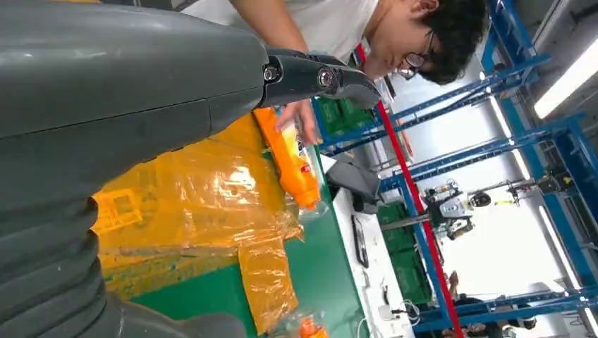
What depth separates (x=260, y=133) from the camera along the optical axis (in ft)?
1.93

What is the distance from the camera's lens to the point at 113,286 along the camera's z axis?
261 millimetres

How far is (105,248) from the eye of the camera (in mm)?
262

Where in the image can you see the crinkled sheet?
(190, 204)

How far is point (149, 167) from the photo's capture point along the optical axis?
0.33 metres

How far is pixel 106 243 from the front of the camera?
0.26 meters
